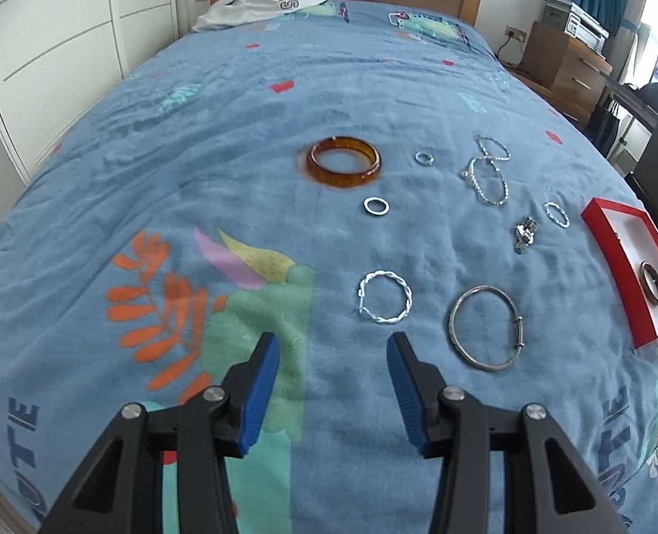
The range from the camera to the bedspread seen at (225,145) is 28 centimeters.
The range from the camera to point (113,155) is 29 centimeters.
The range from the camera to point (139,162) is 27 centimeters.
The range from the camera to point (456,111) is 38 centimeters.
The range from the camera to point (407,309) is 20 centimeters.
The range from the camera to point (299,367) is 17 centimeters.
